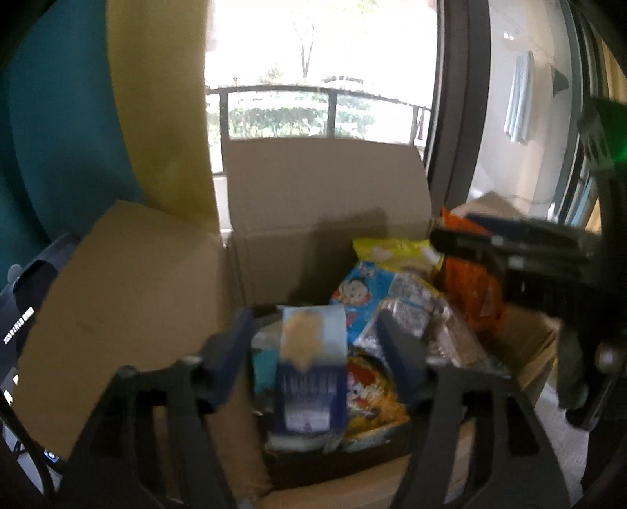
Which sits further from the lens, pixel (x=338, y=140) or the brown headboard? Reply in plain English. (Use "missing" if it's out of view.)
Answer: missing
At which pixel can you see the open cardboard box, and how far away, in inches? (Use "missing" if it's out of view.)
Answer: (x=325, y=188), 10.7 in
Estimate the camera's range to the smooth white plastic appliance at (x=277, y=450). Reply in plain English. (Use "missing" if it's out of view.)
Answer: missing
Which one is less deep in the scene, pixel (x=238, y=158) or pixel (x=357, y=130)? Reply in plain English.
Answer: pixel (x=238, y=158)
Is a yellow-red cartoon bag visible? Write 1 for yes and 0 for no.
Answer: 1
